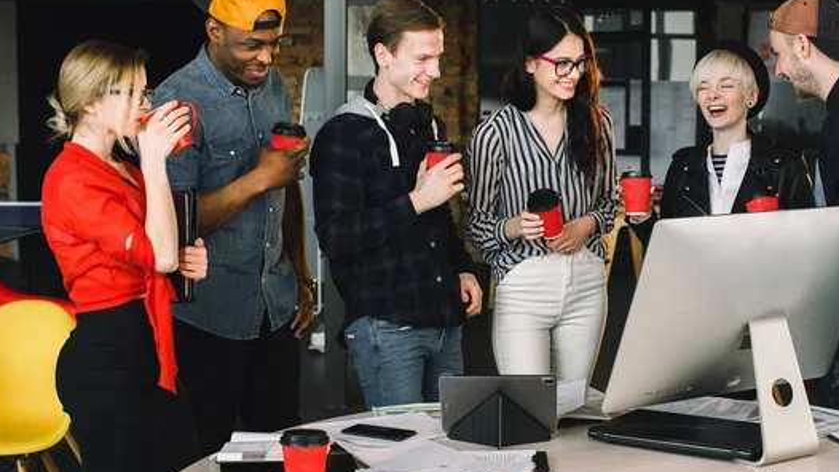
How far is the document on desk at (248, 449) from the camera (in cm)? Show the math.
Opposite edges: (213, 455), (282, 453)
Actual size ≈ 13.2 cm
Size in the image = √((282 - 213)² + (455 - 453)²) = 69 px
Focal length ≈ 1130 px
Distance = focal length × actual size / size in the image = 1130 × 13.2 / 69 = 216.2 cm
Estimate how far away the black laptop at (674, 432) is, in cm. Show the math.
Opposite edges: (590, 426), (762, 447)
Actual size ≈ 35.5 cm
Size in the image = √((762 - 590)² + (447 - 426)²) = 173 px
Distance = focal length × actual size / size in the image = 1130 × 35.5 / 173 = 231.9 cm
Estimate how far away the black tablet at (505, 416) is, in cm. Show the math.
Opposite edges: (440, 411), (557, 411)
Actual size ≈ 23.7 cm
Size in the image = 557 - 440 = 117 px
Distance = focal length × actual size / size in the image = 1130 × 23.7 / 117 = 228.9 cm
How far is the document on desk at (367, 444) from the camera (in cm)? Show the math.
Opposite edges: (308, 425), (443, 432)
Actual size ≈ 27.9 cm
Size in the image = √((443 - 308)² + (432 - 425)²) = 135 px
Distance = focal length × actual size / size in the image = 1130 × 27.9 / 135 = 233.5 cm
